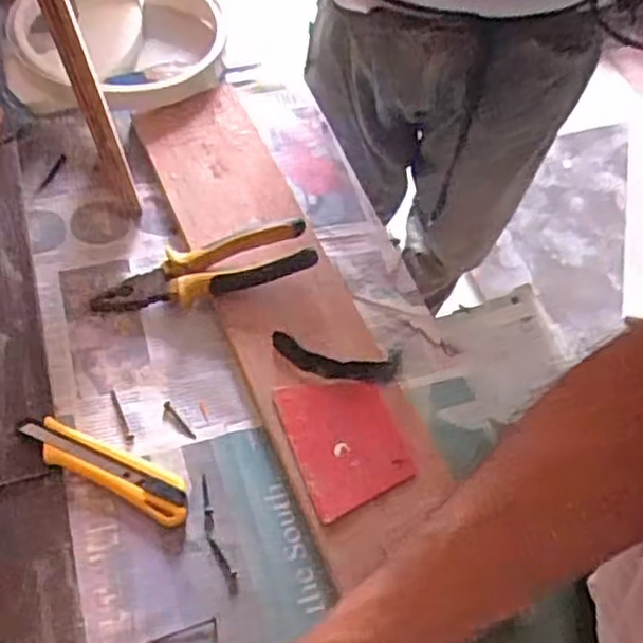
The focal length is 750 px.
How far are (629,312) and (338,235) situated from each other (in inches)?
43.21

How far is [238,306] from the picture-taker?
626mm

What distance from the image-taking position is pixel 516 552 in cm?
37.4

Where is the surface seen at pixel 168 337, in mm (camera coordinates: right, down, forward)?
(-128, 14, 616)

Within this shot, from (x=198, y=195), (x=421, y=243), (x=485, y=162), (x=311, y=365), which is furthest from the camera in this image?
(x=421, y=243)

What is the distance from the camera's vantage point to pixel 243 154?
0.725 metres

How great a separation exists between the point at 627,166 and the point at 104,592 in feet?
5.788

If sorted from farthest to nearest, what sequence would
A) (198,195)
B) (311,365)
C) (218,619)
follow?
(198,195), (311,365), (218,619)

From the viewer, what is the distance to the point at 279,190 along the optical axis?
0.721 metres

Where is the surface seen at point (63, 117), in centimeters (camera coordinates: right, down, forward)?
(-25.7, -20.3, 73.4)

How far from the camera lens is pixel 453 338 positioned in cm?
103.5

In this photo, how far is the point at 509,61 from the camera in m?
0.820

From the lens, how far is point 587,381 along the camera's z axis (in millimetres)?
396

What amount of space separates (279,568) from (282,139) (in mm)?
426

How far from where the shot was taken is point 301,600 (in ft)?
1.702

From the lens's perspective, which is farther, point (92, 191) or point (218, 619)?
point (92, 191)

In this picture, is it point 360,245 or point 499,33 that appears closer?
point 360,245

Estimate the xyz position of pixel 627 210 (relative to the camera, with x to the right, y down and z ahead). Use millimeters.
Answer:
(654, -236, 1714)

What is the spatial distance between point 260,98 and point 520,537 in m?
0.549

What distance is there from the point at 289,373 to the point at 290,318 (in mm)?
58

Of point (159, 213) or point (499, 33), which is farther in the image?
point (499, 33)

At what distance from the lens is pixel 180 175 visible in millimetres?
695

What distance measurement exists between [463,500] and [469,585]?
0.129 ft
